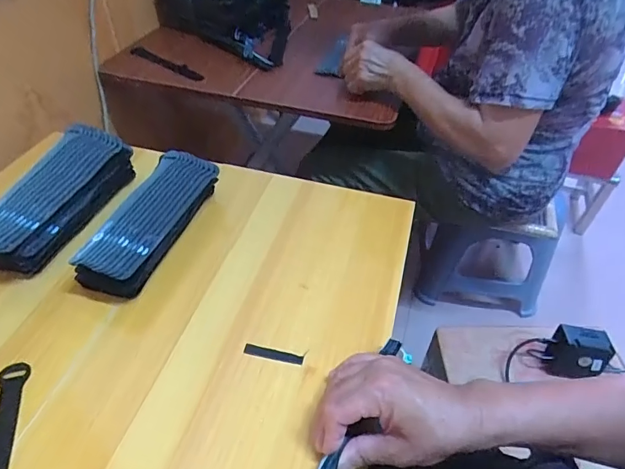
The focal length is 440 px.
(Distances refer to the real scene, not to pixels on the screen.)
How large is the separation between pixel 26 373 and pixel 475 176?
2.256ft

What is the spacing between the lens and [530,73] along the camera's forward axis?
0.566 m

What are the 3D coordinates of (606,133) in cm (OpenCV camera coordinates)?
(71.7, -24.7, 104.4)

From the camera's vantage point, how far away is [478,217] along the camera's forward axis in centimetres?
80.9

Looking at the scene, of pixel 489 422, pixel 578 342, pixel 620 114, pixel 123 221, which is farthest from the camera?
pixel 620 114

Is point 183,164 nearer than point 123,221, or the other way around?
point 123,221

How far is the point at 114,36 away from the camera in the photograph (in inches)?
33.76

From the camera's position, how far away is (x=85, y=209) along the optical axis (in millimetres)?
555

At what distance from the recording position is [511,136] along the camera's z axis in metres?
0.618

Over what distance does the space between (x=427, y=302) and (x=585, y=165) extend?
0.522 meters

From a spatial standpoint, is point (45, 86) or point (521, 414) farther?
point (45, 86)

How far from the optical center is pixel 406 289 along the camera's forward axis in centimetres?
109.1

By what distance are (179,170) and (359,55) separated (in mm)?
362

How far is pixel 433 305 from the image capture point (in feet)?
3.635

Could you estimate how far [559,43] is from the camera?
55.8 centimetres

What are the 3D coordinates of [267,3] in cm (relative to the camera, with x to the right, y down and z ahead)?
(-9.0, -46.7, 88.9)

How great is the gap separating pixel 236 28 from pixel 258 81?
124 mm

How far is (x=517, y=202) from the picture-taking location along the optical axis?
2.486 feet

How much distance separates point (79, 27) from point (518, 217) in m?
0.845

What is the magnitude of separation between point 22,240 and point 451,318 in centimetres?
95.0

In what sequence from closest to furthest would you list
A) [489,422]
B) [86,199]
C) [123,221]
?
[489,422] → [123,221] → [86,199]

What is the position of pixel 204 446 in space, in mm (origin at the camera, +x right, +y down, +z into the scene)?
(-96, 188, 391)

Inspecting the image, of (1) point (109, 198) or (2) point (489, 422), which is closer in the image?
(2) point (489, 422)
